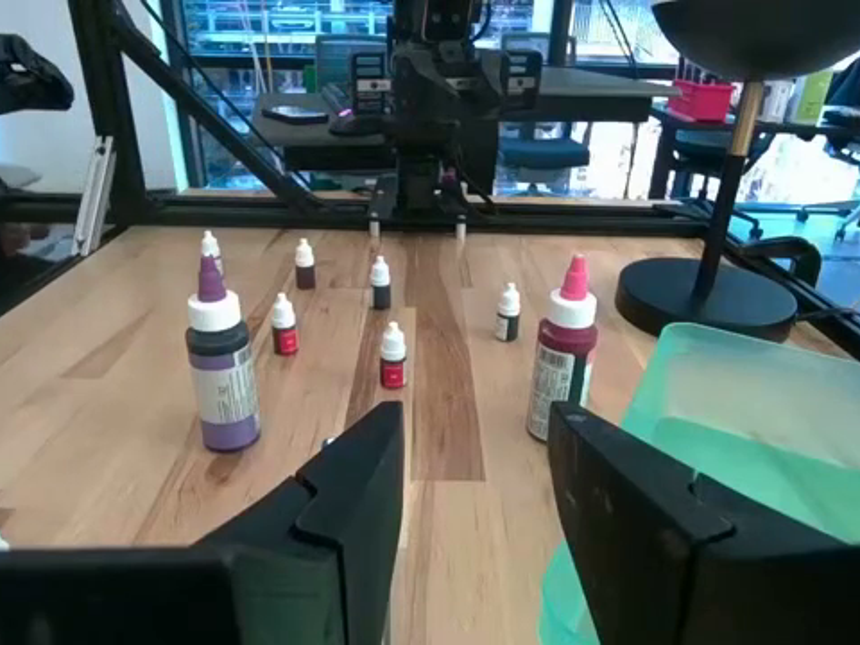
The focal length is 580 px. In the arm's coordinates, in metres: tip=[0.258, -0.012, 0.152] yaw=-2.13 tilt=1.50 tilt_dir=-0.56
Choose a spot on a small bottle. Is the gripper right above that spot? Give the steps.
Small bottle: pixel (283, 310)
Going straight down, the gripper lands: below the picture
Offset right in the picture ≈ -0.120 m
Offset up in the picture ≈ 0.314 m
Picture right, in the arm's axes = (cos(yaw), sin(yaw)) = (cos(-2.13), sin(-2.13)) = (-0.531, -0.848)
Picture up, in the arm's axes = (-sin(yaw), cos(yaw)) = (0.848, -0.531)
Move = offset right * picture right + offset up * picture up = -0.120 * (-0.531, -0.848) + 0.314 * (0.848, -0.531) = (0.330, -0.065) m
New position = tip + move = (0.258, -0.012) + (0.330, -0.065) = (0.588, -0.077) m
Length of the move = sqrt(0.330^2 + (-0.065)^2) = 0.336 m
Lined up (within 0.02 m)? 0.336 >= 0.02, so no
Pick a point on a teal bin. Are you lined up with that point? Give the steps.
Teal bin: pixel (850, 441)
Going straight down, the gripper lands: below the picture
Offset right in the picture ≈ 0.245 m
Offset up in the picture ≈ 0.197 m
Picture right, in the arm's axes = (cos(yaw), sin(yaw)) = (cos(-2.13), sin(-2.13)) = (-0.531, -0.848)
Picture up, in the arm's axes = (-sin(yaw), cos(yaw)) = (0.848, -0.531)
Move = offset right * picture right + offset up * picture up = 0.245 * (-0.531, -0.848) + 0.197 * (0.848, -0.531) = (0.037, -0.312) m
New position = tip + move = (0.258, -0.012) + (0.037, -0.312) = (0.295, -0.324) m
Length of the move = sqrt(0.037^2 + (-0.312)^2) = 0.314 m
Lined up (within 0.02 m)? 0.314 >= 0.02, so no
